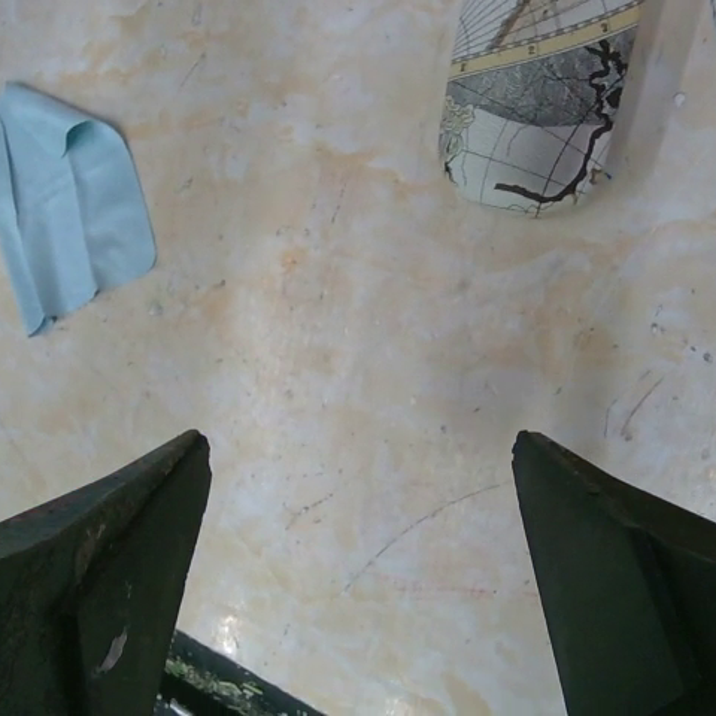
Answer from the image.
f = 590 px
TCP lateral offset to the light blue cloth at (54, 167): left by 176mm
the light blue cloth at (54, 167) depth along approach from the jaw tips: 209mm
